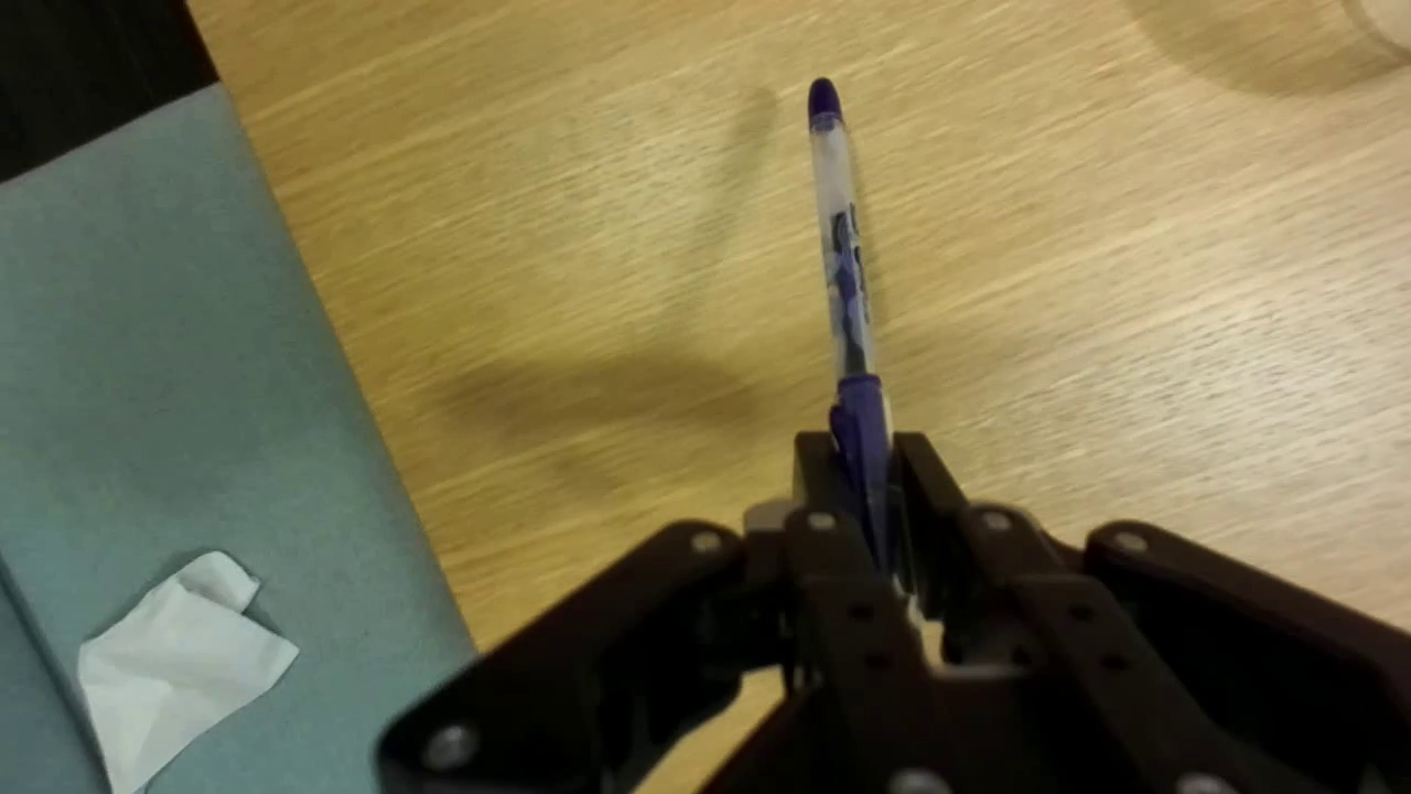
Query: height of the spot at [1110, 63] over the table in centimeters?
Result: Its height is 0 cm.
